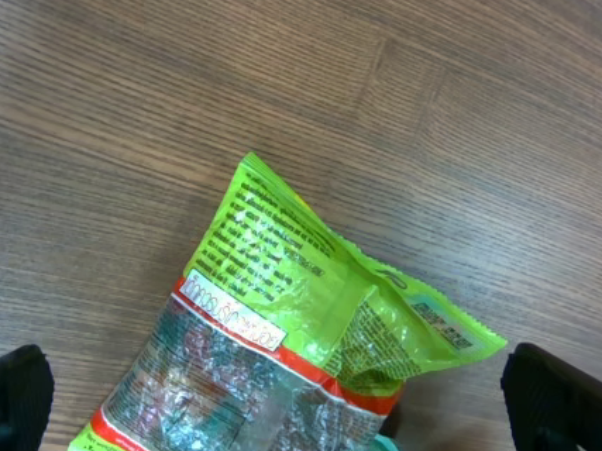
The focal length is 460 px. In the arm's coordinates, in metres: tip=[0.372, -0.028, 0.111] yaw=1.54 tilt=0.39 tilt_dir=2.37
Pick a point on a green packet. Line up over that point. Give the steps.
Green packet: pixel (299, 329)
Spot straight below the gripper: (211, 242)
Error right in the picture ≈ 0.033 m
Error up in the picture ≈ -0.032 m
Picture right, in the arm's axes = (cos(yaw), sin(yaw)) = (cos(1.54), sin(1.54)) = (0.031, 1.000)
Picture up, in the arm's axes = (-sin(yaw), cos(yaw)) = (-1.000, 0.031)
Move = error right * picture right + error up * picture up = 0.033 * (0.031, 1.000) + (-0.032) * (-1.000, 0.031) = (0.033, 0.032) m
Target = tip + move = (0.372, -0.028) + (0.033, 0.032) = (0.405, 0.004) m
Length of the move = sqrt(0.033^2 + 0.032^2) = 0.046 m
Already lined up (within 0.02 m)? 0.046 >= 0.02, so no
